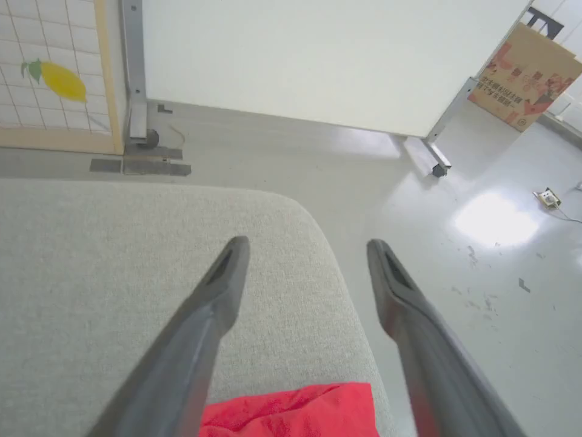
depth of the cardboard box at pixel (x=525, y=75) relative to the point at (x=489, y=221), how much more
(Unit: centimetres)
48.7 cm
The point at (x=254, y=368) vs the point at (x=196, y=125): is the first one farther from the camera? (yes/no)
No
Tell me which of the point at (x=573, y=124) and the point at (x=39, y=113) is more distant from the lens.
The point at (x=573, y=124)
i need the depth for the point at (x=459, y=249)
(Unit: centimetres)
110.8 cm
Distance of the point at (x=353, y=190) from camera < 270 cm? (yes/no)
Yes
